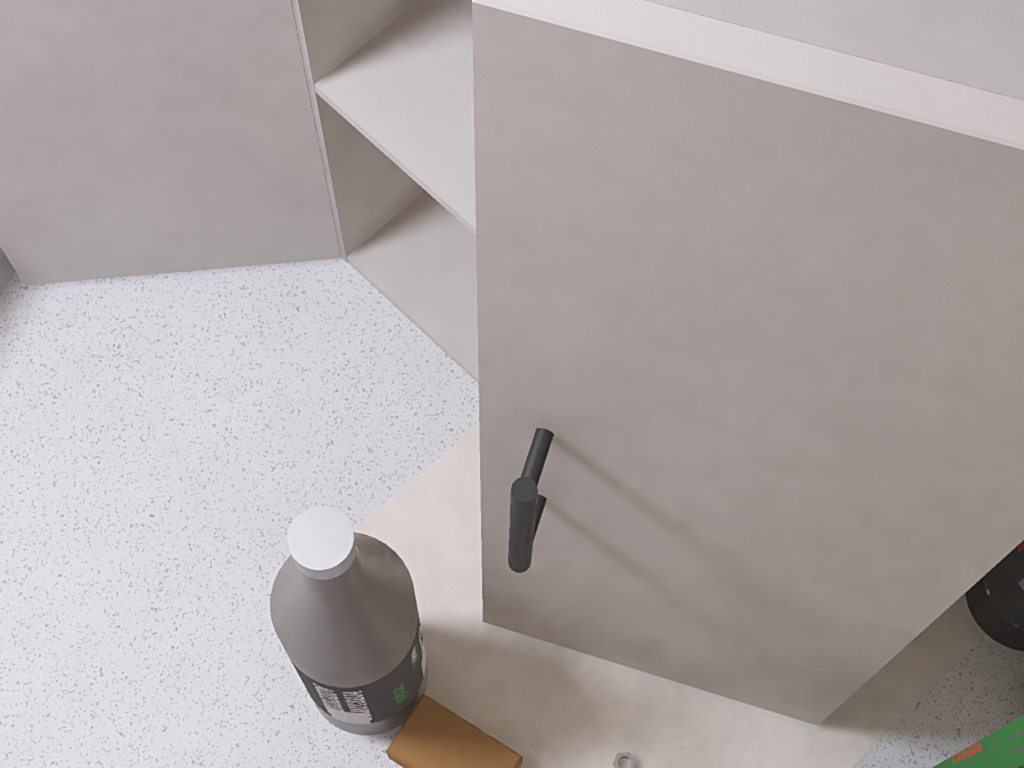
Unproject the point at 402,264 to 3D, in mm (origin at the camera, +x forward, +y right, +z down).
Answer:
(1086, -77, -84)

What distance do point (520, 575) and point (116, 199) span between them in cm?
36.1

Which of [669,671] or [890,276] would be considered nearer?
[890,276]

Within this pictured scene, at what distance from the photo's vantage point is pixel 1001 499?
1.866 feet

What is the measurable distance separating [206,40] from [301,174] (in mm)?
153

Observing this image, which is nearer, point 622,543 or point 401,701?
point 622,543

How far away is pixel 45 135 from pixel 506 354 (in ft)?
1.453

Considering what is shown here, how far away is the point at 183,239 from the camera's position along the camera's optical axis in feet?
3.424

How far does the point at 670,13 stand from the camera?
1.274 feet

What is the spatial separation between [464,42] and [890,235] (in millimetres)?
513

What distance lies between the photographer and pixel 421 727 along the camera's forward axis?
3.088 ft

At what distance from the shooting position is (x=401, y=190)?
3.538 ft

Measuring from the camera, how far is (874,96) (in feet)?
1.247

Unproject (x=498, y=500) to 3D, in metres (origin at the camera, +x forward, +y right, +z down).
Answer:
(0.754, -0.007, 0.057)

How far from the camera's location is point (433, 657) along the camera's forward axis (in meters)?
0.988

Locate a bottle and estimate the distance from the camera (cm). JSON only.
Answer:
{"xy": [349, 623], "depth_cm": 77.0}

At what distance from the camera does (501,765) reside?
93.3cm

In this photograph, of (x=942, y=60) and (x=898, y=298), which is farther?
(x=942, y=60)
